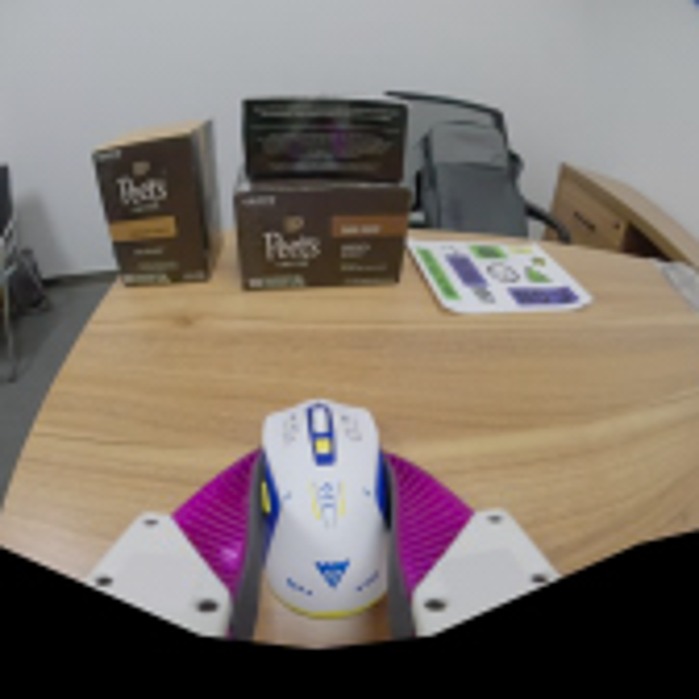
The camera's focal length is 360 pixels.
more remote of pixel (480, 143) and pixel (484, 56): Pixel (484, 56)
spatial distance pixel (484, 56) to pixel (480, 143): 627 millimetres
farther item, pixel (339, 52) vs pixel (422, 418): Pixel (339, 52)
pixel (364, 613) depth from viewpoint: 141 millimetres
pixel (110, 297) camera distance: 308 millimetres
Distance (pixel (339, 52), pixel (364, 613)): 1541 millimetres
